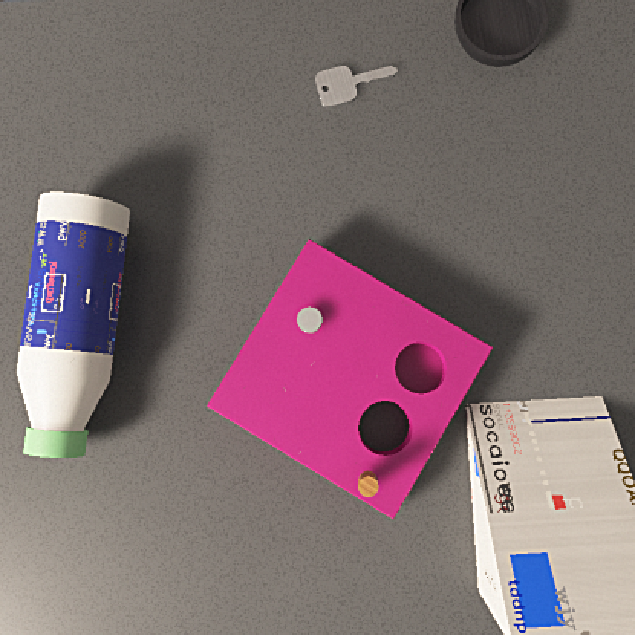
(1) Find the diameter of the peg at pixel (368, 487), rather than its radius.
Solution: 10 millimeters
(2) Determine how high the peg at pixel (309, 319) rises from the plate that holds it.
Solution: 7 millimeters
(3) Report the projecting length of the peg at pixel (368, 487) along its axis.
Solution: 25 millimeters
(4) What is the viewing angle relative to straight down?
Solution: 7 deg
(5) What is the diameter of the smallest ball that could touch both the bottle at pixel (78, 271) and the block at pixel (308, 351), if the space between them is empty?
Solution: 56 millimeters
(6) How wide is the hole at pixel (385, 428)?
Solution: 29 millimeters
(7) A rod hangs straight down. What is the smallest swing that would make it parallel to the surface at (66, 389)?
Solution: 56 deg
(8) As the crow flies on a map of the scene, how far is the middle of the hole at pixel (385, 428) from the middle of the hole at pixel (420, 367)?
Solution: 37 millimeters
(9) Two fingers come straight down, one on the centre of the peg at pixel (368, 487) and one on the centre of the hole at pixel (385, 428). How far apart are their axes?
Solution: 29 millimeters
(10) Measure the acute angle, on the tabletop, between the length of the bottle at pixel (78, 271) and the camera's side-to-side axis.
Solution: 85 deg
